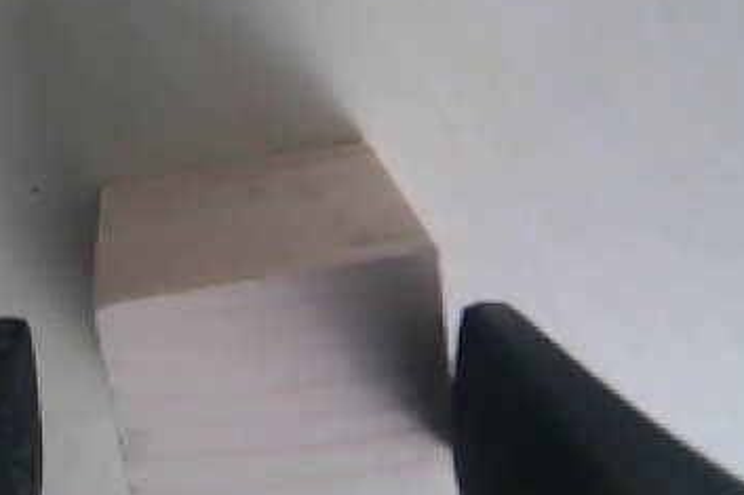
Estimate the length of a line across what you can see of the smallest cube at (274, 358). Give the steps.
Real size ≈ 3.9 cm
Opposite edges: (110, 386), (443, 330)
Size in pixels = √((443 − 110)² + (386 − 330)²) = 338 px
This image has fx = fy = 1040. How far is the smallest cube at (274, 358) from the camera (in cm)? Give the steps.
Distance = focal length × real size / size in pixels = 1040 × 3.9 / 338 = 12.0 cm
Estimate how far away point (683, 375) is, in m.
0.172
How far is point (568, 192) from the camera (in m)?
0.160
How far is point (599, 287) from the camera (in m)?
0.166
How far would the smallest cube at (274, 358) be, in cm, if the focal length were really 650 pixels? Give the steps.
Distance = focal length × real size / size in pixels = 650 × 3.9 / 338 = 7.5 cm
